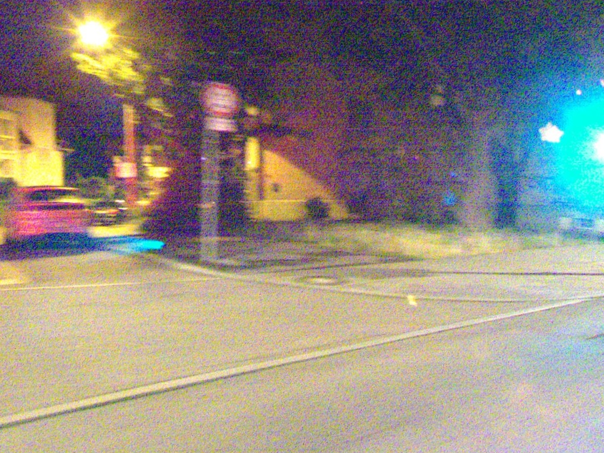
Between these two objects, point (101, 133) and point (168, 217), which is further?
point (101, 133)

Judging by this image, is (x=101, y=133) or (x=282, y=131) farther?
(x=101, y=133)

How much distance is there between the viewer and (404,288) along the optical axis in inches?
345

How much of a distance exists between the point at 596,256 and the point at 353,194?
48.5 feet

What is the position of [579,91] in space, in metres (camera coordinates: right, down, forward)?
(9.86, -4.63, 20.49)

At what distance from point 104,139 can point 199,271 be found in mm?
66613

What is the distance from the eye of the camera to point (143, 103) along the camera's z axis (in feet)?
68.7

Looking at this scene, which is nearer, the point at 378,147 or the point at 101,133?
the point at 378,147

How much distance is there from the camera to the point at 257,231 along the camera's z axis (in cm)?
1499

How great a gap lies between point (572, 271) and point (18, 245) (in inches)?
491

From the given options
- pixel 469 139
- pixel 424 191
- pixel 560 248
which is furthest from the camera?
pixel 424 191

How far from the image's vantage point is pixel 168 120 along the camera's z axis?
21.7 meters

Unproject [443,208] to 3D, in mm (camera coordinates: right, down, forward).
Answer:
(6177, -780, 25391)

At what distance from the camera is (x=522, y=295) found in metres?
8.79

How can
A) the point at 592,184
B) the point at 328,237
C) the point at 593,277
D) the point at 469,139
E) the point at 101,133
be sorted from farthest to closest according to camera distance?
1. the point at 101,133
2. the point at 592,184
3. the point at 469,139
4. the point at 328,237
5. the point at 593,277

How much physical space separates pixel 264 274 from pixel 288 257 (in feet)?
6.46

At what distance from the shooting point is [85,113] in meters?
69.7

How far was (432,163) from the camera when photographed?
25759 mm

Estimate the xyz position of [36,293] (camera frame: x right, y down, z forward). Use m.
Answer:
(-3.51, 0.86, 7.63)

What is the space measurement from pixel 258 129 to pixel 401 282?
15.7m

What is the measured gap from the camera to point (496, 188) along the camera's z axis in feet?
76.6

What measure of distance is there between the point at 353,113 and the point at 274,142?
13.2 feet

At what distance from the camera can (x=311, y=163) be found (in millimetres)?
27247
